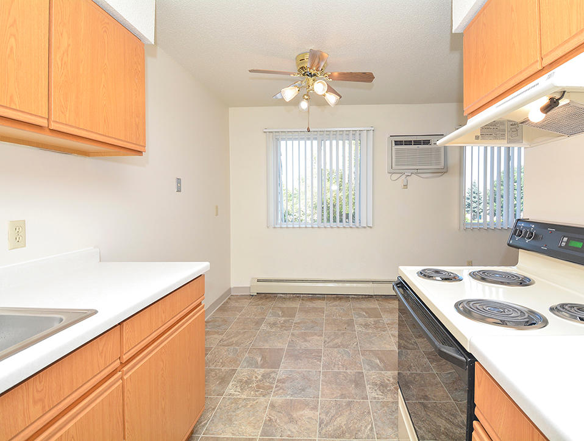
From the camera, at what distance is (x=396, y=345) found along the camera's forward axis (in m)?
2.71

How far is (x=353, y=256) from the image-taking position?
14.2 ft

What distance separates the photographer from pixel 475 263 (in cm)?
418

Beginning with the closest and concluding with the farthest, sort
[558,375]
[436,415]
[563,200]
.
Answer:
1. [558,375]
2. [436,415]
3. [563,200]

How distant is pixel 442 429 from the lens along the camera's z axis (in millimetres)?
971

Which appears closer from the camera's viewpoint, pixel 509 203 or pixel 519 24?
pixel 519 24

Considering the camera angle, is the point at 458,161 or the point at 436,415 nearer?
the point at 436,415

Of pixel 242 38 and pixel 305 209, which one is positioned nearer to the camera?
pixel 242 38

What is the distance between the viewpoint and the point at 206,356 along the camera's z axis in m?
2.58

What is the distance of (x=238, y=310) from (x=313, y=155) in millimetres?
2307

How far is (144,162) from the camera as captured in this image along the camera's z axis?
7.79 feet

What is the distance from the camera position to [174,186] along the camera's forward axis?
283 centimetres

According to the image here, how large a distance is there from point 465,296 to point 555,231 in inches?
23.4

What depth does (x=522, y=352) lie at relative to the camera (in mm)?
716

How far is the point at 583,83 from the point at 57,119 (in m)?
1.68

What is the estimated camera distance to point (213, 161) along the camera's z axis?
12.3 feet

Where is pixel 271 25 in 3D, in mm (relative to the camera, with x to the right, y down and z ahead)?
(-152, -1450, 2264)

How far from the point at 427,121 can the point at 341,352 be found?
3.28m

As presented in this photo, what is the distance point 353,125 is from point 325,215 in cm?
131

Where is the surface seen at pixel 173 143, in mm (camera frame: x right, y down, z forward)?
(-1093, -711, 2803)

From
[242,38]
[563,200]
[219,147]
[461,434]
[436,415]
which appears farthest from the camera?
[219,147]

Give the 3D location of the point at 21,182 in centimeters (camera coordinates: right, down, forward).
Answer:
(-126, -18, 141)

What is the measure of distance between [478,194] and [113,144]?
425 centimetres
